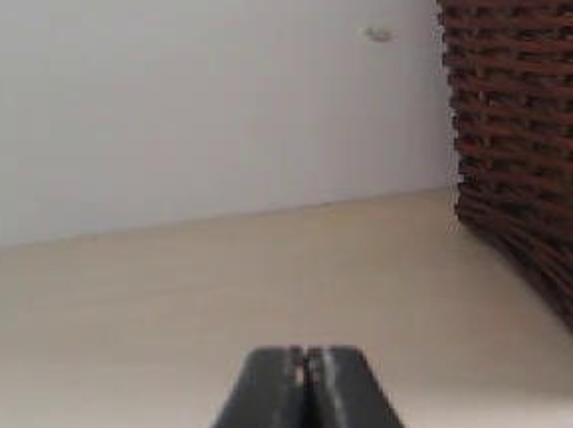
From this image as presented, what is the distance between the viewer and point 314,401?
10.1cm

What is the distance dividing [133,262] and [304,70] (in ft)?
0.581

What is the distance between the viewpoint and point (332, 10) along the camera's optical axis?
0.662 m

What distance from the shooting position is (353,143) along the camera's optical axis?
0.704 meters

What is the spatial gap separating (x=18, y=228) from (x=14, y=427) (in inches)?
8.87

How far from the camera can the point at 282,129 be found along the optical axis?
0.695 metres

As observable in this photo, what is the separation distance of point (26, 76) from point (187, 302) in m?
0.195

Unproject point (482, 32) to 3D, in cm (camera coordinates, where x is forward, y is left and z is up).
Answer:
(53.6, -10.9, 10.1)

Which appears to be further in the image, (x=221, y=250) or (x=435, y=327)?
(x=221, y=250)

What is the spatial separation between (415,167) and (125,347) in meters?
0.264

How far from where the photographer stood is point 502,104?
0.536 m

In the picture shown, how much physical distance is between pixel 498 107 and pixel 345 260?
149mm

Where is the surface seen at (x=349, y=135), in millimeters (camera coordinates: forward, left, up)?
(701, -46, 57)

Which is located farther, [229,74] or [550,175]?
[229,74]

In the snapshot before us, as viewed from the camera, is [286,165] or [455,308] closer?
[455,308]

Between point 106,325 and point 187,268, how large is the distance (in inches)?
2.97

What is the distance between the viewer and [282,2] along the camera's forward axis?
2.152 feet

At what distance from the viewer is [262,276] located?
2.055 feet

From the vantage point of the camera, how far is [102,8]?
0.647 m

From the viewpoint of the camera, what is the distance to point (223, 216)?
0.716 m

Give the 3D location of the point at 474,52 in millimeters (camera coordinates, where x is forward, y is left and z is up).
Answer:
(555, -108, 93)
